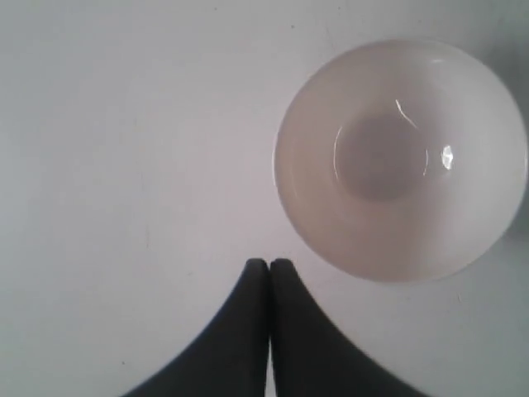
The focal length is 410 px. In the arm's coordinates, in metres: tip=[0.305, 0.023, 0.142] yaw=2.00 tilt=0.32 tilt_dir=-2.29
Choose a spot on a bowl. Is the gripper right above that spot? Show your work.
Bowl: at (402, 156)
Where the gripper would land: (294, 218)
Error right in the image ≈ 0.063 m
Error up in the image ≈ 0.038 m
Image right, in the arm's axes = (cos(yaw), sin(yaw)) = (cos(2.00), sin(2.00)) = (-0.416, 0.909)
Image up, in the arm's axes = (-sin(yaw), cos(yaw)) = (-0.909, -0.416)
Move = error right * image right + error up * image up = 0.063 * (-0.416, 0.909) + 0.038 * (-0.909, -0.416) = (-0.061, 0.041) m
Goal = tip + move = (0.305, 0.023) + (-0.061, 0.041) = (0.244, 0.064) m
Distance to move = sqrt((-0.061)^2 + 0.041^2) = 0.073 m
Lined up (within 0.02 m)? 0.073 >= 0.02, so no
